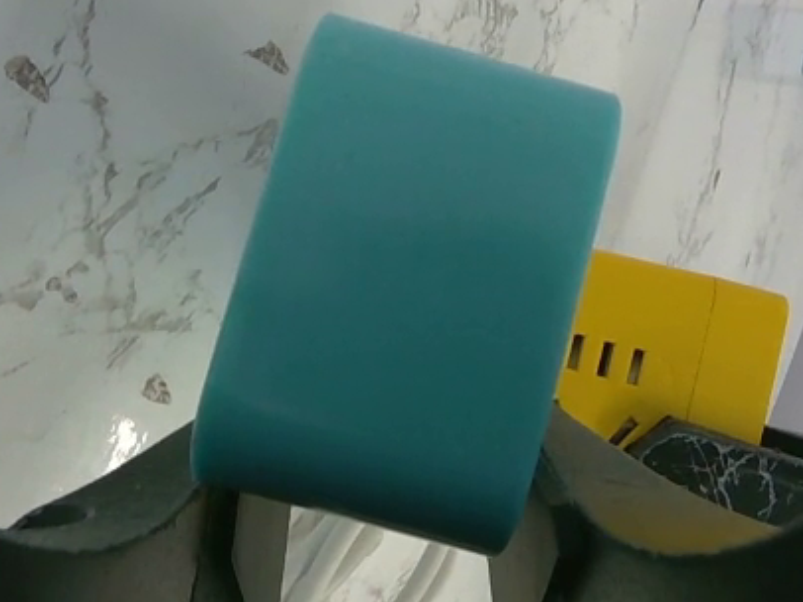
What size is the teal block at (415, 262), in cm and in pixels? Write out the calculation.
Physical span ≈ 5.3 cm
Edge pixels: (345, 514), (473, 56)
Span in pixels = √((473 - 345)² + (514 - 56)²) = 476 px
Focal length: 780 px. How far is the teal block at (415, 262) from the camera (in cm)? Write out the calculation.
Depth = focal length × physical span / span in pixels = 780 × 5.3 / 476 = 8.7 cm
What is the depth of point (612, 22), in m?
0.326
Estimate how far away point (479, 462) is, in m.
0.081
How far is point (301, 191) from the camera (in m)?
0.086
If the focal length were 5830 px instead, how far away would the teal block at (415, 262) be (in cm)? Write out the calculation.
Depth = focal length × physical span / span in pixels = 5830 × 5.3 / 476 = 64.9 cm
